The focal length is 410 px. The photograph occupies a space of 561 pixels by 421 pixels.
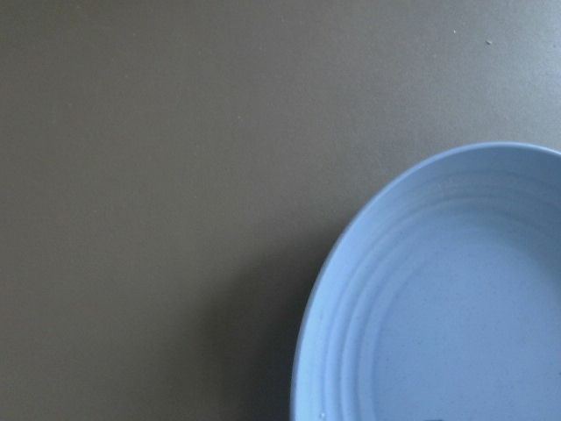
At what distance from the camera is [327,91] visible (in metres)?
0.205

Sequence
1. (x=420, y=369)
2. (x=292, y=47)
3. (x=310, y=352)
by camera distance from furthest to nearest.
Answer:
(x=292, y=47)
(x=420, y=369)
(x=310, y=352)

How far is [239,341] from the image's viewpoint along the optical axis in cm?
17.3

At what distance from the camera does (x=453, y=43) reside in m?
0.231

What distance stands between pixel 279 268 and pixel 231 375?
0.049 metres

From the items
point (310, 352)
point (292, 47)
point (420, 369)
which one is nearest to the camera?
point (310, 352)

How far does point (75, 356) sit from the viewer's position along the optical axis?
15.7 centimetres

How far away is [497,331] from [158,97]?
7.56 inches

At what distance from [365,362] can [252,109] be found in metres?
0.125

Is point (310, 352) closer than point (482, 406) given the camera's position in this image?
Yes

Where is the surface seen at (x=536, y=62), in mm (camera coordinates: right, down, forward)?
(154, -91, 244)

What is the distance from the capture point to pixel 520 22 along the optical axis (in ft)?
0.811

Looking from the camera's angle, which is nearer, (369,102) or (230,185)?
(230,185)

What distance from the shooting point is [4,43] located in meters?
0.171

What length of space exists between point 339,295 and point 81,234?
10.8cm

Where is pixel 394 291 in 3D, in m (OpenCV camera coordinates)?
(0.051, 0.035, 0.184)

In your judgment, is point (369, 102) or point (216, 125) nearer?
point (216, 125)

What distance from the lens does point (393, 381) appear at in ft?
0.582

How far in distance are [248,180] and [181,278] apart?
0.053 metres

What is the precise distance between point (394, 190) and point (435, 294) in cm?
5.5

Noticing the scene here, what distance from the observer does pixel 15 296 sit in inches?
6.13

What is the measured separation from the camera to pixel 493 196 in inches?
7.81

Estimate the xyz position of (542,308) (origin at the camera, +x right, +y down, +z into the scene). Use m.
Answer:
(0.129, 0.047, 0.201)
